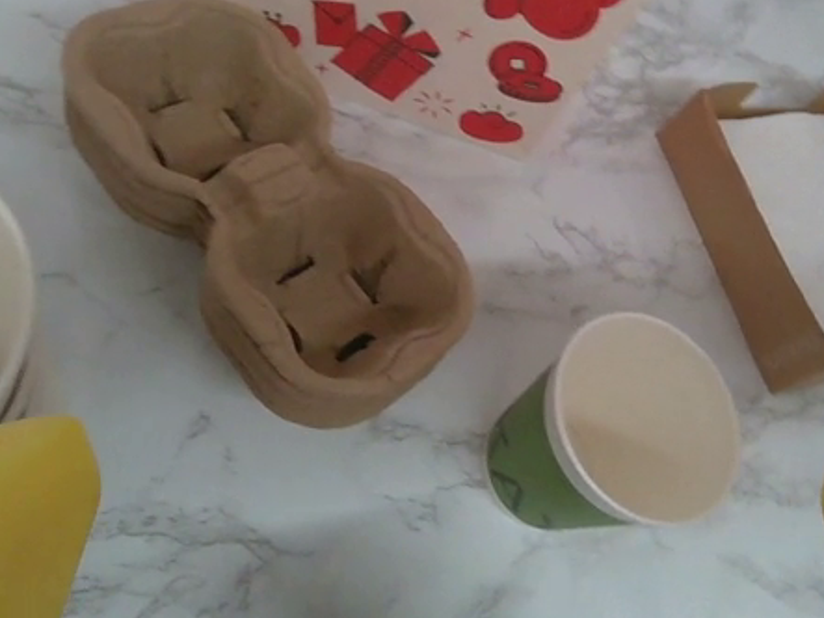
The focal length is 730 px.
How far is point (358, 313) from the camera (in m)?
0.352
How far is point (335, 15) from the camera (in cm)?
40.5
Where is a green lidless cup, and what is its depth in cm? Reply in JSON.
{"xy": [620, 434], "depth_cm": 33.9}
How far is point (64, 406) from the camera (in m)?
0.319
